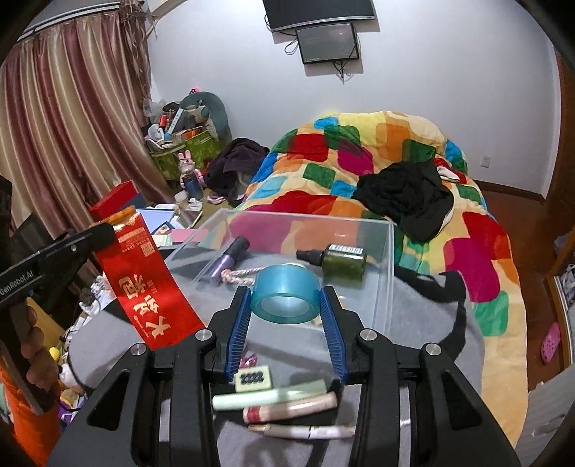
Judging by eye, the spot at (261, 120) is 165 centimetres from the camera.
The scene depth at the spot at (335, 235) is 29 centimetres.
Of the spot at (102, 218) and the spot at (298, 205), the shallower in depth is the spot at (298, 205).
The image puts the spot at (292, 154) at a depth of 78 centimetres.
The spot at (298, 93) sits 141 centimetres from the camera.
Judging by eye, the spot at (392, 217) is 53 centimetres from the camera.
